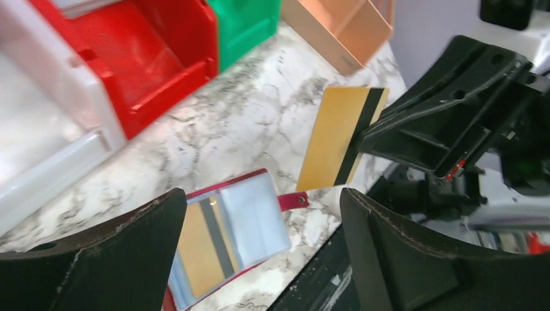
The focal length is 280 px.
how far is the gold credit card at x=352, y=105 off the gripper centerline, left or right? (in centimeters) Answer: 5.7 right
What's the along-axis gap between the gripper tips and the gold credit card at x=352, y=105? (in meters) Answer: 0.065
